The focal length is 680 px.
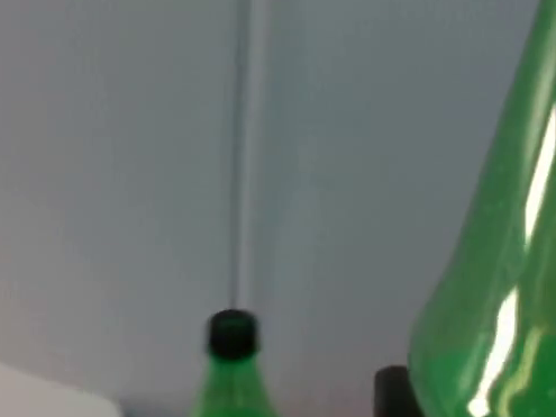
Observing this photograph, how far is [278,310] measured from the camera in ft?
1.81

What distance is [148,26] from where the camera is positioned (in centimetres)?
51.5

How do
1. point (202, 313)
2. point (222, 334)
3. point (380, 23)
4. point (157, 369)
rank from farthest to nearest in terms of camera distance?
point (157, 369), point (202, 313), point (380, 23), point (222, 334)

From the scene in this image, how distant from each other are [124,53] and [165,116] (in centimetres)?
5.5

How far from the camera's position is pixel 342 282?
519 mm

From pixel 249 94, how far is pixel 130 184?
0.14 m

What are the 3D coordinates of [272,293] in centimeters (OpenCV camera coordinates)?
(-0.5, 6.9, 54.8)

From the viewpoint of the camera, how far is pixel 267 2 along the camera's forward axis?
47.0 cm

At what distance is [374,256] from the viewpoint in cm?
50.1

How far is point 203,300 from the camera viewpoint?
577 millimetres

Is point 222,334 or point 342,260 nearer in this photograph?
point 222,334

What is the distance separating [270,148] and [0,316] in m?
0.35

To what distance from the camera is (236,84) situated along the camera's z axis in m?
0.50

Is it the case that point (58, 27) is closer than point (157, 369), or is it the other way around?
point (58, 27)

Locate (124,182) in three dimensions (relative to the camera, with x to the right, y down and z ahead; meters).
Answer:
(-0.125, -0.021, 0.565)

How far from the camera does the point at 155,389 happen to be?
25.07 inches

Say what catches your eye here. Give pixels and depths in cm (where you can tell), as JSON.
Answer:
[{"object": "black cap", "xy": [231, 334], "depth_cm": 36.8}, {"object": "large green bottle", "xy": [535, 277]}]

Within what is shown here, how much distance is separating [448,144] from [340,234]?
10.5cm
